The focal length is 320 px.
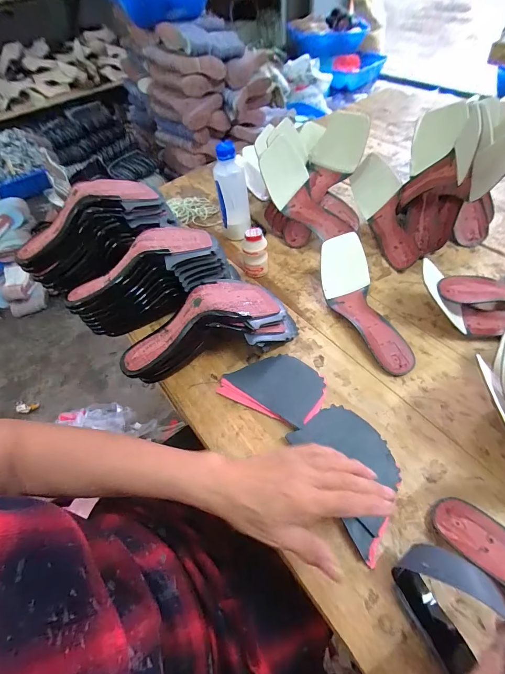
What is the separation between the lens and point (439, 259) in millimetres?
584

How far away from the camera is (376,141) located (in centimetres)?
89.0

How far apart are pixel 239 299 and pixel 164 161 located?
1888 mm

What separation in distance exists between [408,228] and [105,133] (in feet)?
5.546

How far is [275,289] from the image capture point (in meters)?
0.563

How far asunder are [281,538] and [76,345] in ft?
4.534

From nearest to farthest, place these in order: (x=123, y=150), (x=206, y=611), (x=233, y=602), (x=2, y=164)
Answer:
1. (x=206, y=611)
2. (x=233, y=602)
3. (x=123, y=150)
4. (x=2, y=164)

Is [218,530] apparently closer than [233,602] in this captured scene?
No

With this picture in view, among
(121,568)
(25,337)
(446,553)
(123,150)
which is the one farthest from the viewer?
(123,150)

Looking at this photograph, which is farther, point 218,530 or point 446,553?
point 218,530

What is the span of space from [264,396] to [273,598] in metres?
0.245

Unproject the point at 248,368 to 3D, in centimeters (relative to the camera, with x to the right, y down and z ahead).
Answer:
(-0.6, 4.6, 46.3)

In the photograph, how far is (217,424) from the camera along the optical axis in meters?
0.421

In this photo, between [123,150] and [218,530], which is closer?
[218,530]

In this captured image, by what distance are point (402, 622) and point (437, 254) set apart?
21.61 inches

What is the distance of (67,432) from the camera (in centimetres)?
31.9

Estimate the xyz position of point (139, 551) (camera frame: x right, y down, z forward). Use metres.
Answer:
(-0.129, 0.244, 0.360)

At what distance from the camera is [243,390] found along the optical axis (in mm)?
440

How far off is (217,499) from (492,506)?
299 mm

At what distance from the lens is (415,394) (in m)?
0.427

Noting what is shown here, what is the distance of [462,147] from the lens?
0.500 metres

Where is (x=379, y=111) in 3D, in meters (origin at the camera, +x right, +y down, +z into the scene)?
(0.417, -0.744, 1.042)

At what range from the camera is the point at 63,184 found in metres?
1.614
